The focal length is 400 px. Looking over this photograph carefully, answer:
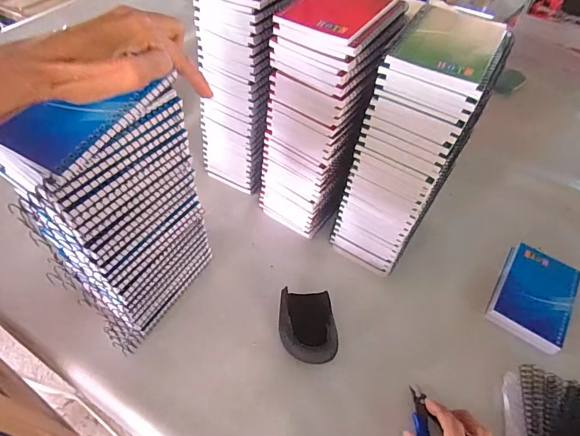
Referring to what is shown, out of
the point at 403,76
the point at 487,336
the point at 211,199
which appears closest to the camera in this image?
the point at 403,76

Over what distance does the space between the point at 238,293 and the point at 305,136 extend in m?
0.213

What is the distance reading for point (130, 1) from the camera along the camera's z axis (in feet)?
3.167

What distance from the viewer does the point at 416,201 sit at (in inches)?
17.23

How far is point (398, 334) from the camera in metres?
0.491

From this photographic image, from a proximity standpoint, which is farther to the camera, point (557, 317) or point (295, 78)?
point (557, 317)

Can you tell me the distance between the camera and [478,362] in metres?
0.473

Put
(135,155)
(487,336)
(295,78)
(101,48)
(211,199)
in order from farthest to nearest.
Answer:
(211,199), (487,336), (295,78), (135,155), (101,48)

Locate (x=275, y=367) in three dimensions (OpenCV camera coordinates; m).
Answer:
(-0.017, 0.168, 0.448)

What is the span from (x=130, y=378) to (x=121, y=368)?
0.015 m

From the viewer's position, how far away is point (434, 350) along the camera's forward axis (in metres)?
0.484

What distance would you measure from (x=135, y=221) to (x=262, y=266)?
0.203 meters

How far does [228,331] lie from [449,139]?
1.058 feet

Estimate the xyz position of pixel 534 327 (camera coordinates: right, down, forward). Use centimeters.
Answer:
(29.2, 13.1, 49.2)

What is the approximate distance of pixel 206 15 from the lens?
0.437 meters

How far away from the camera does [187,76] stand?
333 millimetres

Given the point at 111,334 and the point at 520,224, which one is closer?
the point at 111,334

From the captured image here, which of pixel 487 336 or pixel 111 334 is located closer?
pixel 111 334

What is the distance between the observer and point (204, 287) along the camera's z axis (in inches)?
20.02

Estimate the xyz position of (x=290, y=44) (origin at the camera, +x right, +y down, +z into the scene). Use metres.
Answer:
(0.000, -0.170, 0.388)

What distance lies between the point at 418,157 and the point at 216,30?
262 mm

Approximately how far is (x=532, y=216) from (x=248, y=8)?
1.689 feet

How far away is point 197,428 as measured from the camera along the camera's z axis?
16.08 inches
